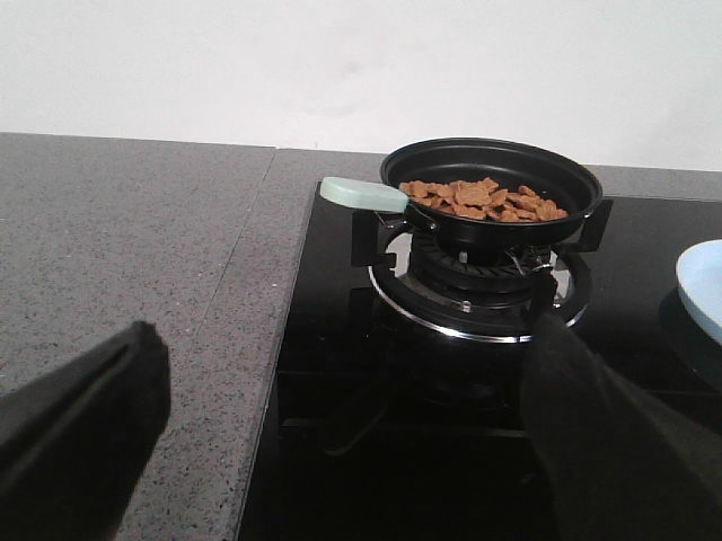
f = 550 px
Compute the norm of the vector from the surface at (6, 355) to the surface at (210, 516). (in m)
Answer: ~0.191 m
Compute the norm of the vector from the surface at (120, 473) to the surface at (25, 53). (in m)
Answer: ~0.706 m
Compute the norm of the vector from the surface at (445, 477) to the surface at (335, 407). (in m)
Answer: ~0.075 m
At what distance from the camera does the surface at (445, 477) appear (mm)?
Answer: ~295 mm
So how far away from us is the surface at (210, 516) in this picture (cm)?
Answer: ~27.5 cm
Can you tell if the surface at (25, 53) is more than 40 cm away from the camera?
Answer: Yes
